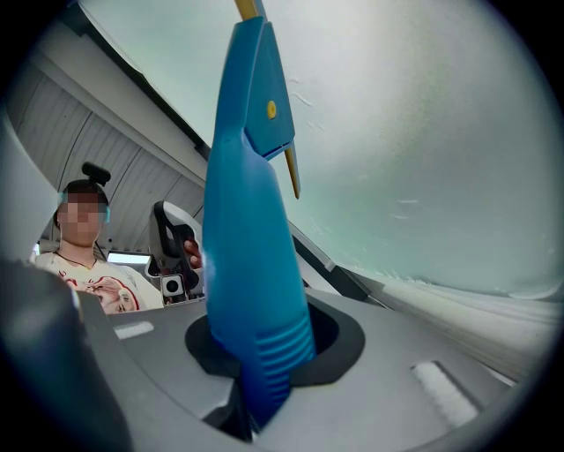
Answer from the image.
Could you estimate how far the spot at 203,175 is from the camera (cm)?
Roughly 169.6 cm.
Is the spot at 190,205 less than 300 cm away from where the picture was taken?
Yes.
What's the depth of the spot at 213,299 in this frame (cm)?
Roughly 5.5 cm.
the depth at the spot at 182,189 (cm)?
Roughly 185.0 cm.
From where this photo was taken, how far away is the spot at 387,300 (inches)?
Roughly 21.5 in.
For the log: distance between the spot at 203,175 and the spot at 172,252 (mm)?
Roughly 1888 mm.
